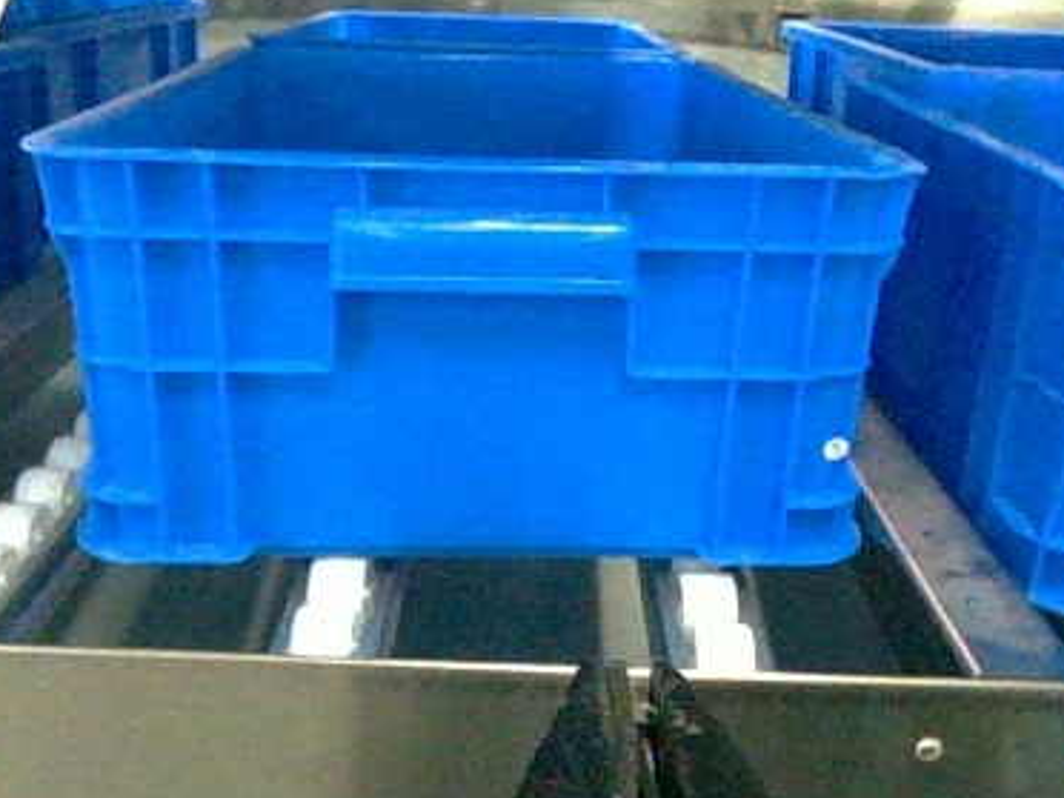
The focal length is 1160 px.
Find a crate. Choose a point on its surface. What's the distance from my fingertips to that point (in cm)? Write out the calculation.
Where the fingertips would meet: at (636, 664), depth ≈ 10.0 cm
Crate: at (470, 298), depth ≈ 41.1 cm
Ahead = object depth − fingertip depth = 41.1 − 10.0 = 31.1 cm
Right of the fingertips ≈ -3.2 cm
Down from the fingertips ≈ -6.0 cm
Distance = √(ahead² + right² + down²) = √(31.1² + (-3.2)² + (-6.0)²) = 31.8 cm
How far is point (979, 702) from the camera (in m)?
0.368
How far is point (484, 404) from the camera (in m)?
0.431
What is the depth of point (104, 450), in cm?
43.4
